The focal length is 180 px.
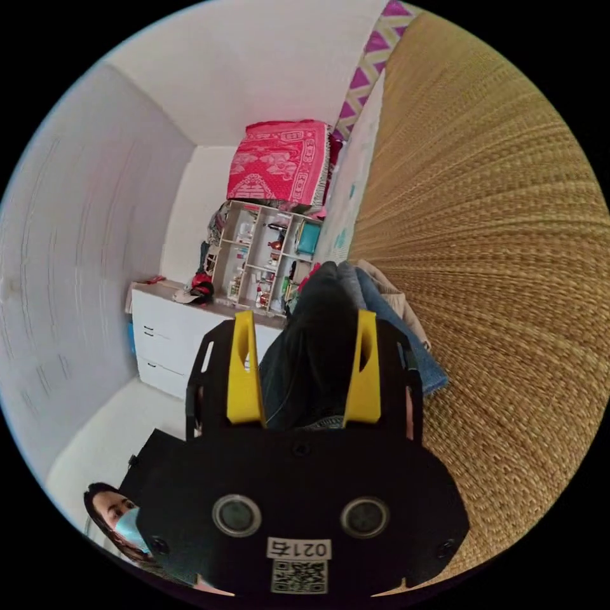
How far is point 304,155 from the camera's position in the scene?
1360mm

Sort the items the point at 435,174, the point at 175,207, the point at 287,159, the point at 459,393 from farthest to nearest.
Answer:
the point at 175,207
the point at 287,159
the point at 435,174
the point at 459,393

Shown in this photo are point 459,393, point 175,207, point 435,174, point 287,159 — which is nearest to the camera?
point 459,393

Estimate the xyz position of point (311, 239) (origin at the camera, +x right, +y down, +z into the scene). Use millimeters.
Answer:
(44, -820, 1942)

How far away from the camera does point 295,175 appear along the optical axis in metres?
1.451

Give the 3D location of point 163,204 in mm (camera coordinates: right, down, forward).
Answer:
(-1974, -1475, 1765)

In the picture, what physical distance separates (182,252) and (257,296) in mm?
1298

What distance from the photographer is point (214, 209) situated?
1.959 metres

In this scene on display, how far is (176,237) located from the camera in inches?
81.18

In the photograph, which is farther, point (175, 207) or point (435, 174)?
point (175, 207)

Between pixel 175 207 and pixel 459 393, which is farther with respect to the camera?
pixel 175 207

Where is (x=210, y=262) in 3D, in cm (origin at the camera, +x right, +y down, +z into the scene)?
(-113.3, -58.4, 191.3)

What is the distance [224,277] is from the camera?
214.9 cm

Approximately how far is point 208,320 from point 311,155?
1.876 meters

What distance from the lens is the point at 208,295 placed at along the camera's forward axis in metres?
1.862

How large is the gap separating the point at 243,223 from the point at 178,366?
1.843 metres

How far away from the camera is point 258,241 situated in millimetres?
2013

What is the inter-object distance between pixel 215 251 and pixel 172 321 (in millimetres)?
909

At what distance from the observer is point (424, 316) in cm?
28.3

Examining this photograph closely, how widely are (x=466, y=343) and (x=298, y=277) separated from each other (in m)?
1.906

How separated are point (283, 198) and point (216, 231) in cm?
88.4

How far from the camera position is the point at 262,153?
138.0cm

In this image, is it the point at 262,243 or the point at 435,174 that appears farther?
the point at 262,243
